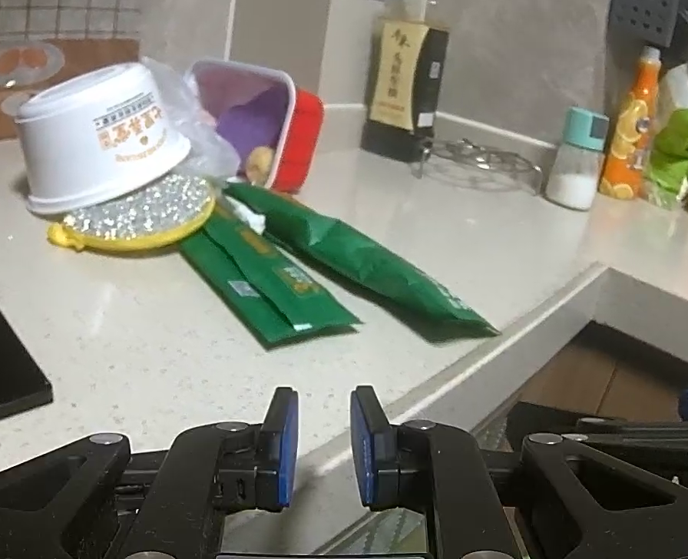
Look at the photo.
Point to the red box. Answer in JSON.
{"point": [278, 130]}
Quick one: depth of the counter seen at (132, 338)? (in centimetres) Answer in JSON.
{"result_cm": 27.1}
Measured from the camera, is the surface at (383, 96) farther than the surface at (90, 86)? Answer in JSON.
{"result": true}
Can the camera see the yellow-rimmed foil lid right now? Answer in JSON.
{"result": true}
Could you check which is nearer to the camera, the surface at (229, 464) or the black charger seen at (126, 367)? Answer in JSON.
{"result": null}
